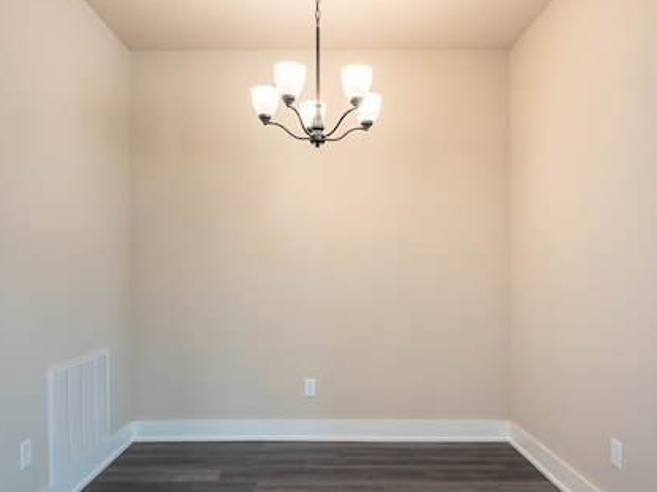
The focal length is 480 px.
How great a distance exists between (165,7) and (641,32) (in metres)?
2.53

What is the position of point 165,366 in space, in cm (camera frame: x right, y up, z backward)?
(-120, -89, -344)

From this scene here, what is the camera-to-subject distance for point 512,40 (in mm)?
3454

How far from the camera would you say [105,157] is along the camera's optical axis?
314 centimetres

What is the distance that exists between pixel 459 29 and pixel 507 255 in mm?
1588

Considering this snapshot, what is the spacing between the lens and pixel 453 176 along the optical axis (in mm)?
3540

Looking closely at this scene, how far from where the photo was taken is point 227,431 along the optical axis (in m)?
3.41

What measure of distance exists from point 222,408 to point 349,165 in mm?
2015

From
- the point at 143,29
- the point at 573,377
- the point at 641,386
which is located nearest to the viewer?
the point at 641,386

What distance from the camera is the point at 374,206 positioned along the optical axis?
139 inches

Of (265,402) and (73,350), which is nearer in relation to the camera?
(73,350)

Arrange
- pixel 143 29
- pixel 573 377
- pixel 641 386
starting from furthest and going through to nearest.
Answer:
pixel 143 29 → pixel 573 377 → pixel 641 386

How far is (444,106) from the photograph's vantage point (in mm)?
3556

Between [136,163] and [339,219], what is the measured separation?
1.54 m

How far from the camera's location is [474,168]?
3547 millimetres

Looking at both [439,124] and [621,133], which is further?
[439,124]

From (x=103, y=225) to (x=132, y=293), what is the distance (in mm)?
614

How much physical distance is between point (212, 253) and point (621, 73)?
8.69 feet

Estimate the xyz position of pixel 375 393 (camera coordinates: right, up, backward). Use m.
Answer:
(0.35, -1.09, -3.46)

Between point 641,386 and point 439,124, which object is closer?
point 641,386

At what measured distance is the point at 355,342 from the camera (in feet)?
11.4

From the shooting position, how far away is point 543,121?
120 inches

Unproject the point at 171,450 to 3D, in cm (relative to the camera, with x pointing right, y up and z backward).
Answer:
(-109, -143, -323)
